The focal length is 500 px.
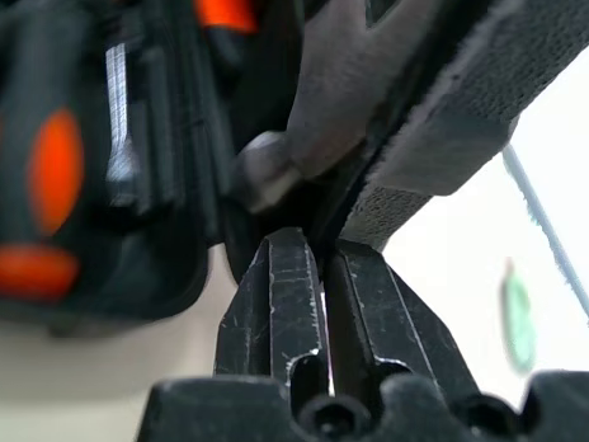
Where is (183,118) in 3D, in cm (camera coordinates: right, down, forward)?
(-3.5, -3.2, 15.7)

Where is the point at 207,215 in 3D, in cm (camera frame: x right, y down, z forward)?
(-2.6, -0.2, 14.7)

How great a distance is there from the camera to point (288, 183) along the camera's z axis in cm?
12.2

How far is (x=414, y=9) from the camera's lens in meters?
0.085

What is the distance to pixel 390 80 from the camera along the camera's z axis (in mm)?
89

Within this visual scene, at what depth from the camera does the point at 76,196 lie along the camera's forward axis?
136 mm

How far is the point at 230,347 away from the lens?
0.071 meters

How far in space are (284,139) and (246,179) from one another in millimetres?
23

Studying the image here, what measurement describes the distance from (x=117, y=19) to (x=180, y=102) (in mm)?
38

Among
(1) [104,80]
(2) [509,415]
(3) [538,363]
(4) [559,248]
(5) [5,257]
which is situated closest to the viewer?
(2) [509,415]

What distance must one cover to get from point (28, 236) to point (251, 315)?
7.7 cm

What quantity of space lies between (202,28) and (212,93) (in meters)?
0.021

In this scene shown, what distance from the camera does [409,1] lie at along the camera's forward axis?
8.6 centimetres

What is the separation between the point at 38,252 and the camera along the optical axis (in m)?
0.124

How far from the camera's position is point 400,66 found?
8.8 centimetres

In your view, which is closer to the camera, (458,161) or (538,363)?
(458,161)

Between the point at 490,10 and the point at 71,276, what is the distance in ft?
0.379

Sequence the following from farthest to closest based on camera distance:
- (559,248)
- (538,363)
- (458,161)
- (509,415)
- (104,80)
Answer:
(559,248)
(538,363)
(104,80)
(458,161)
(509,415)

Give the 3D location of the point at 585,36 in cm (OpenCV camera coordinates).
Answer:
(4.4, -2.8, 7.6)

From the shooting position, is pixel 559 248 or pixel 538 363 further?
pixel 559 248

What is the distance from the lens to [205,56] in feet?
0.514

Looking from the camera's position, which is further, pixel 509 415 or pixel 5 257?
pixel 5 257

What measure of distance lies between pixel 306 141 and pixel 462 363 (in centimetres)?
5.4
